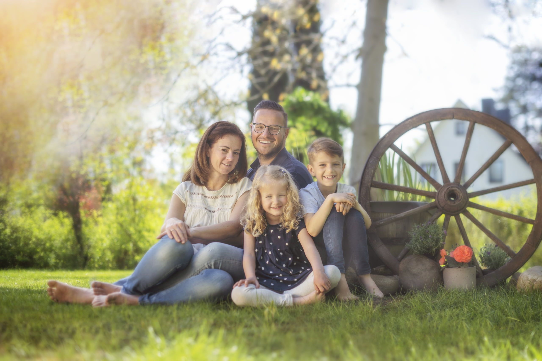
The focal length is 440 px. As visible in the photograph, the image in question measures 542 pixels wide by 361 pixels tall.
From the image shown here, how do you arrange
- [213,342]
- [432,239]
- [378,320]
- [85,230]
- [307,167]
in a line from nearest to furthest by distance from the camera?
[213,342]
[378,320]
[432,239]
[307,167]
[85,230]

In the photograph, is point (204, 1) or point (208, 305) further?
point (204, 1)

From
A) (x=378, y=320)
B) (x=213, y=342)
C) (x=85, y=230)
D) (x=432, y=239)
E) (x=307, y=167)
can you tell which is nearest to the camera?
(x=213, y=342)

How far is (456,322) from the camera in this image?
84.2 inches

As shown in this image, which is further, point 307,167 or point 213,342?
point 307,167

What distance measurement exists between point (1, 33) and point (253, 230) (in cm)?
799

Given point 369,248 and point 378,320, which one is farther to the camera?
point 369,248

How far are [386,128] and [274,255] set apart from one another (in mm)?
4034

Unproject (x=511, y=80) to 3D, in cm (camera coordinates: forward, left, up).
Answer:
(1906, -1032, 429)

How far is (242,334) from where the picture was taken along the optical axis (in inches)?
72.7

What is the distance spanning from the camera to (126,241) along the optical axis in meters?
6.19

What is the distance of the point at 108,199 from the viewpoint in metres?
7.62

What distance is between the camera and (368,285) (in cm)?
283

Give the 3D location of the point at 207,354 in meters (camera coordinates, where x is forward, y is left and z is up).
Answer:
(1.47, 0.21, -0.58)

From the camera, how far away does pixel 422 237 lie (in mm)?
3080

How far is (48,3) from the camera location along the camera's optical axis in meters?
8.49

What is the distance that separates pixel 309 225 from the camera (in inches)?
105

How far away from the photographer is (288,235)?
264cm

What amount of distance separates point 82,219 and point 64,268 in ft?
3.53

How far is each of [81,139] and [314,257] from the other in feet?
20.2

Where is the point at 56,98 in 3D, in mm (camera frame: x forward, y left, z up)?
(8672, 4196, 1611)

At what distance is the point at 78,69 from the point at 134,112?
164 cm

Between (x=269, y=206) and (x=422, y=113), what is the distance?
1507 millimetres
